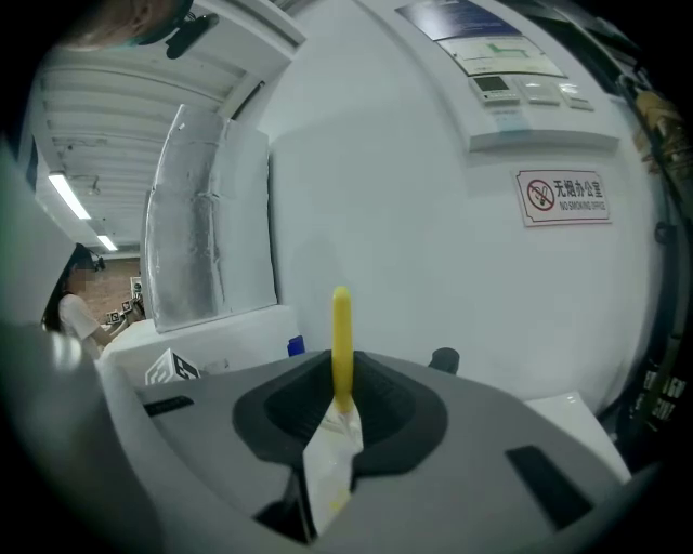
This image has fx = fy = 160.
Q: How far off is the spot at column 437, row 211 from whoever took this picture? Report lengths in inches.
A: 11.5 inches, roughly.
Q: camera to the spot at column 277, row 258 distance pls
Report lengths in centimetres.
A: I'd say 53.7 centimetres.
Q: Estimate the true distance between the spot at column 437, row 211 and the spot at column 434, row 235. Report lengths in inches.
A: Somewhere around 2.0 inches.
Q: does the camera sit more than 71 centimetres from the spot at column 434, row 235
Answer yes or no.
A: No.
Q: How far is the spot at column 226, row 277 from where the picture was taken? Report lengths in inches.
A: 15.5 inches from the camera.
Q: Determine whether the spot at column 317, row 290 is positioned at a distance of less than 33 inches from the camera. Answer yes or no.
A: Yes.
